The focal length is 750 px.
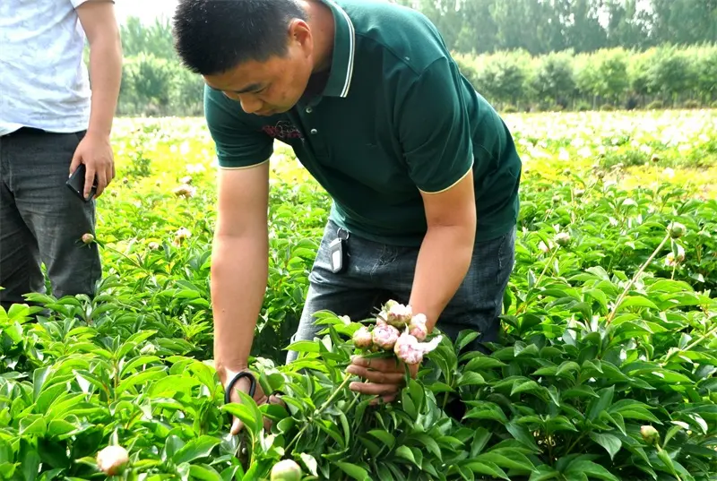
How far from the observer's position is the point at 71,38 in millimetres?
2463

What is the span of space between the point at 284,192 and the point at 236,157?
3124 millimetres

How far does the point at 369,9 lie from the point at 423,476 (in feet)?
3.29

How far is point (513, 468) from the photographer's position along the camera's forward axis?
64.8 inches

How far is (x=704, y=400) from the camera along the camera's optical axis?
189 centimetres

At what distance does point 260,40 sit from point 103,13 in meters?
1.28

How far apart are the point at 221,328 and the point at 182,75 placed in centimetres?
2757

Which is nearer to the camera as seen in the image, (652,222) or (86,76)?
(86,76)

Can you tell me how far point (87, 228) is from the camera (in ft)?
8.36

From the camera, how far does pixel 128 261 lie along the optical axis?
2.90 metres

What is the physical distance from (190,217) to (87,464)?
265cm

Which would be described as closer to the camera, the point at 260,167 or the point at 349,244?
the point at 260,167

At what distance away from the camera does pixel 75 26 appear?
247 cm

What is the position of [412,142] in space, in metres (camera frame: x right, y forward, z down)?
(0.12, 1.61, -0.21)

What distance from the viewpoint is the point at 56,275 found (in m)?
2.55

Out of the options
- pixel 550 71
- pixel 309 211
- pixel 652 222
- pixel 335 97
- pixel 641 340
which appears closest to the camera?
pixel 335 97

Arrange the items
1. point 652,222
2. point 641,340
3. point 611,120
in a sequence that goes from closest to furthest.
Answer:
point 641,340 < point 652,222 < point 611,120

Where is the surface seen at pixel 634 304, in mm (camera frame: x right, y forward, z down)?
(775, 2105, 181)

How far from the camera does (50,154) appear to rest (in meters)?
2.45

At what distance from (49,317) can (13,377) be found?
640 millimetres

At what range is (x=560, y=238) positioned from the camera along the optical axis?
252 cm

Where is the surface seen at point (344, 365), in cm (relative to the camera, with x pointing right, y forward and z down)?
(-3, 148, 25)

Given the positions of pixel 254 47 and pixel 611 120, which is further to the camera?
pixel 611 120
